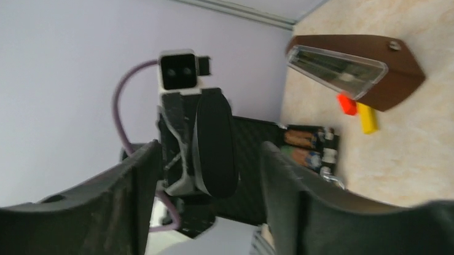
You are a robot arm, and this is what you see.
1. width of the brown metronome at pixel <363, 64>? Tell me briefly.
About 10.3 centimetres, judging by the image.
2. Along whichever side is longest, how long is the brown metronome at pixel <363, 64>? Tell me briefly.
19.7 centimetres or so.
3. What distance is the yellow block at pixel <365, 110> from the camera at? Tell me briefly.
Roughly 49.1 centimetres.
